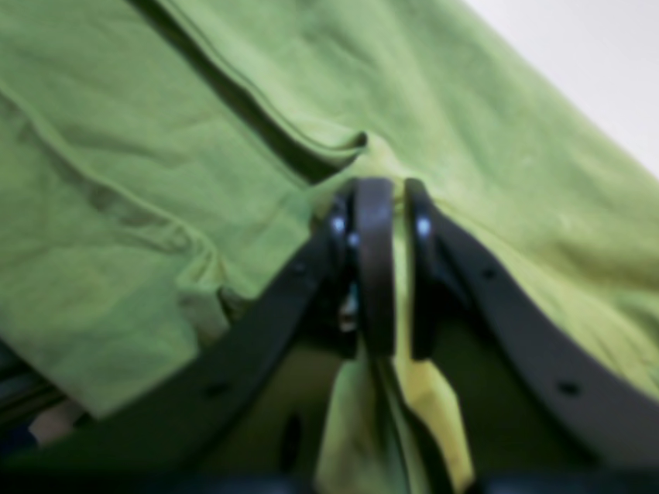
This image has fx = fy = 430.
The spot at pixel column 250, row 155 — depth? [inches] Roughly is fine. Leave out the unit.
7
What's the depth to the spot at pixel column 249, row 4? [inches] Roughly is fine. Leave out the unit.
7
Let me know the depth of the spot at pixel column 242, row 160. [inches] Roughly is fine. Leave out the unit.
7
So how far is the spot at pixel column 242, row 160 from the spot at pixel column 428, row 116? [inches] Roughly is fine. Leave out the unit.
3
